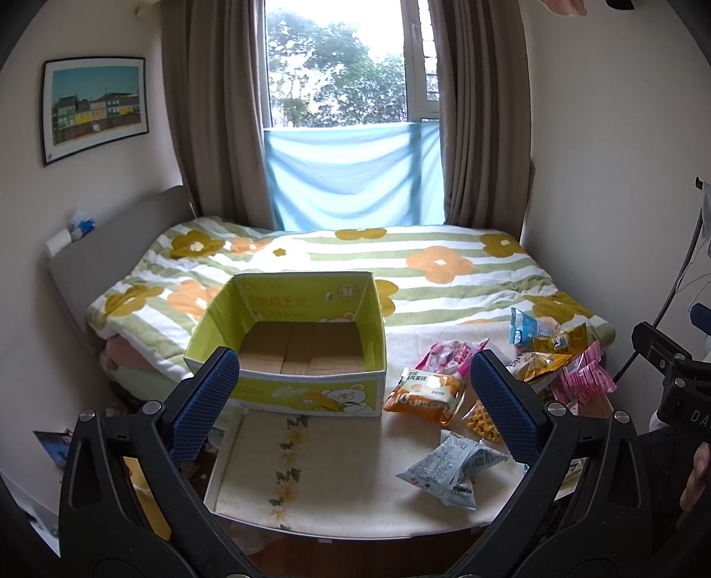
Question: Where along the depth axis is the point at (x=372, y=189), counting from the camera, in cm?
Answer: 165 centimetres

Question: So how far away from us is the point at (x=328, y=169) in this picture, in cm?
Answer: 160 centimetres

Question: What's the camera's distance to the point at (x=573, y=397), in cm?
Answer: 32 centimetres

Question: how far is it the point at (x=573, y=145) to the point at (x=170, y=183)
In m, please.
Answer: 2.21 metres

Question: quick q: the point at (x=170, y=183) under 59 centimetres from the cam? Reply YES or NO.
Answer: NO

